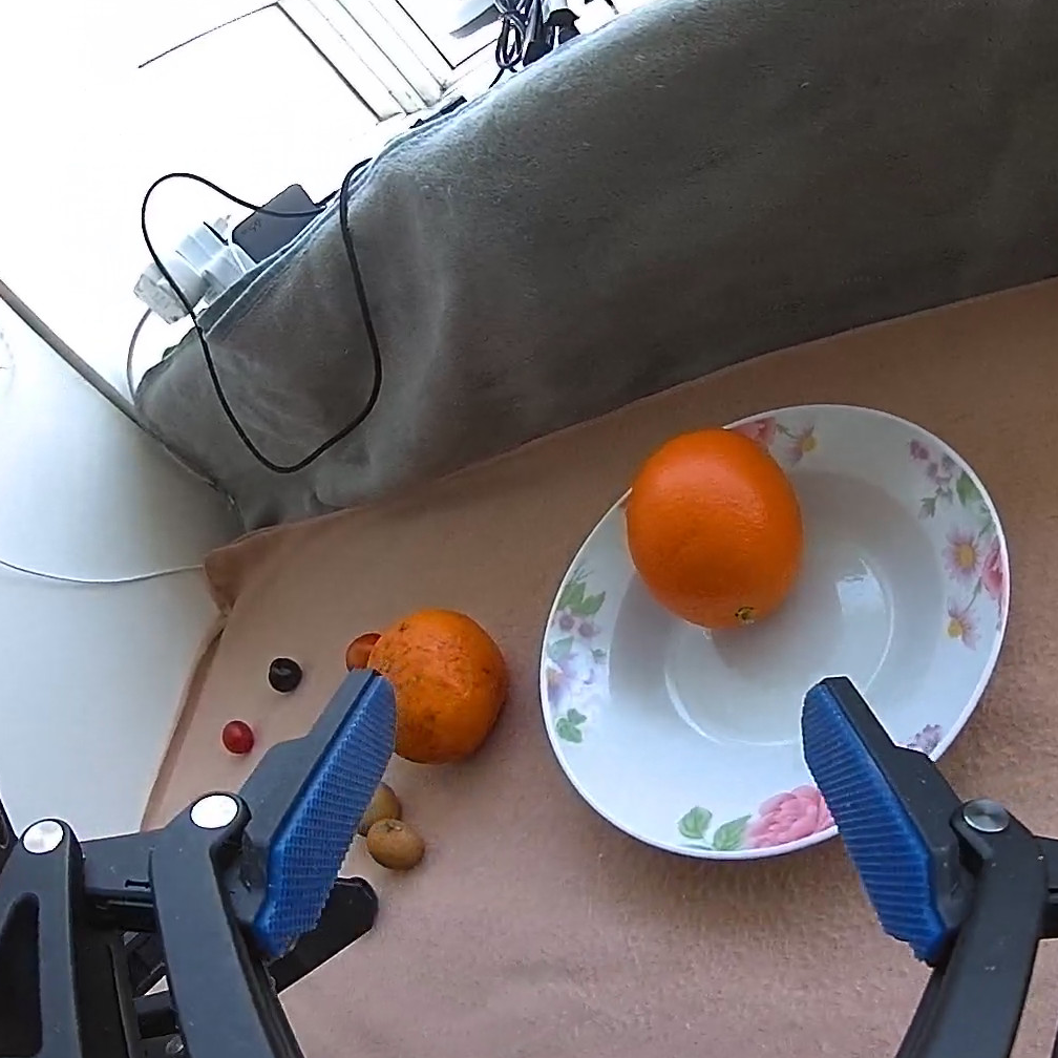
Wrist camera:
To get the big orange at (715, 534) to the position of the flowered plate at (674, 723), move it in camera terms 1.0cm left, 7.2cm down and 2.1cm forward.
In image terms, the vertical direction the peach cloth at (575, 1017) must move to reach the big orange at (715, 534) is up.
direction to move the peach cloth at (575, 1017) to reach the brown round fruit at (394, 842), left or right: left
